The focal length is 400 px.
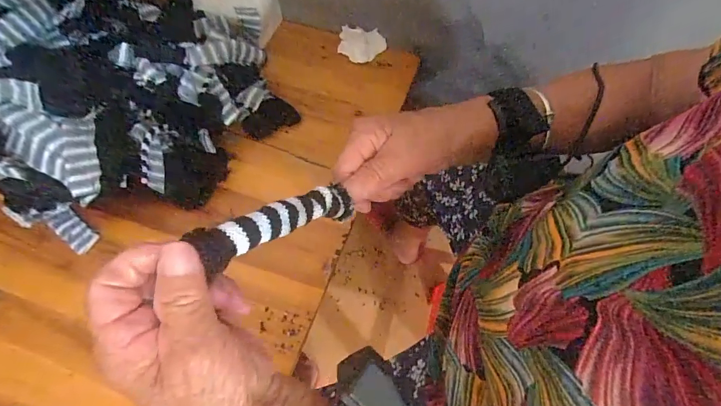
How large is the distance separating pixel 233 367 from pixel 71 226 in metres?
0.49

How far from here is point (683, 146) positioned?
0.781 ft

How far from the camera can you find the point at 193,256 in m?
0.21

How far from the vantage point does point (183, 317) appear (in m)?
0.20

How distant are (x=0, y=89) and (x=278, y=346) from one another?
444 mm

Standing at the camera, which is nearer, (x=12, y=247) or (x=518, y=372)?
(x=518, y=372)

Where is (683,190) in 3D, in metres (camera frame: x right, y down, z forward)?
(0.184, -0.007, 0.212)

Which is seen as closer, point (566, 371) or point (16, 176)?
point (566, 371)

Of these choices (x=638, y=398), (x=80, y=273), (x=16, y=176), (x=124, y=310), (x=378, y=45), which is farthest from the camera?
(x=378, y=45)

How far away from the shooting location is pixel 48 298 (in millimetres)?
544

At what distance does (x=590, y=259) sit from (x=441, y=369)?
23.2 centimetres

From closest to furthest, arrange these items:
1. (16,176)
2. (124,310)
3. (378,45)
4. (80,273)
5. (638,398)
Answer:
(638,398)
(124,310)
(16,176)
(80,273)
(378,45)

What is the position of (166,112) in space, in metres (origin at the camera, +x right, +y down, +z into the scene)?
(-0.265, -0.124, 0.567)

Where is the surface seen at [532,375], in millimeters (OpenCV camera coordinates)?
(113, 113, 252)

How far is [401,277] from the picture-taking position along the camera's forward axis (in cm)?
100.8

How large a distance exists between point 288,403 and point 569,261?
19.9 centimetres

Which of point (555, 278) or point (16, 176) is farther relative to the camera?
point (16, 176)

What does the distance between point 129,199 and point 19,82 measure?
0.18 metres

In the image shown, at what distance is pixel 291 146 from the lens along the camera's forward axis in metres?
0.63

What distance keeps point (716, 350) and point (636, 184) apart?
129 mm

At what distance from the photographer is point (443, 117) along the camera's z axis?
0.31 meters

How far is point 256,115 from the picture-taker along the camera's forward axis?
2.054 feet

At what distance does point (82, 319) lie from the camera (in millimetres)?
531
